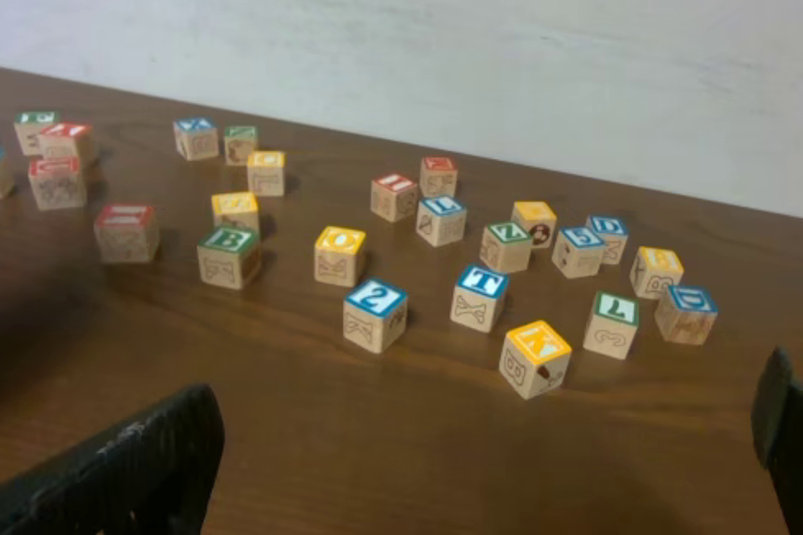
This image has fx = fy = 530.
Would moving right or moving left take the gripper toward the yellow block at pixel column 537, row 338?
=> right
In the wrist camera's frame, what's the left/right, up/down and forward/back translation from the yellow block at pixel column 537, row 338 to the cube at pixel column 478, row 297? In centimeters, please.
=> left by 3.5 cm, up by 2.0 cm, forward by 3.5 cm
